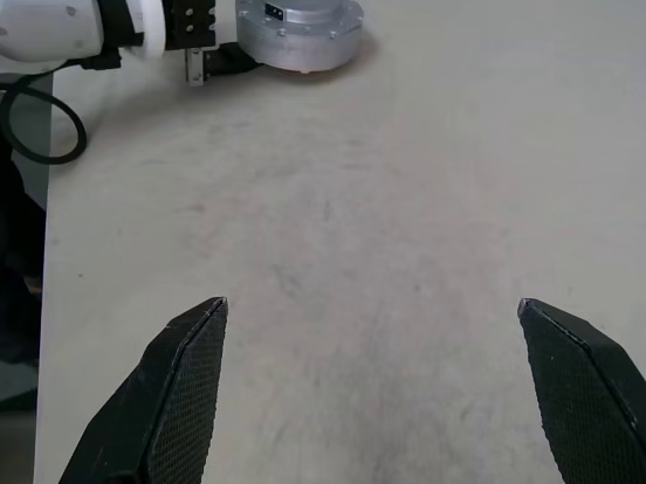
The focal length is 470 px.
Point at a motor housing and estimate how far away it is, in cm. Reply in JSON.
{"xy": [306, 48], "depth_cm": 32.2}
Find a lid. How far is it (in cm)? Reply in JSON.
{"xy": [301, 6], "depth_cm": 31.7}
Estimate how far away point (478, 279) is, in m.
0.220
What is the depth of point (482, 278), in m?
0.220
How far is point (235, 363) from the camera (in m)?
0.204
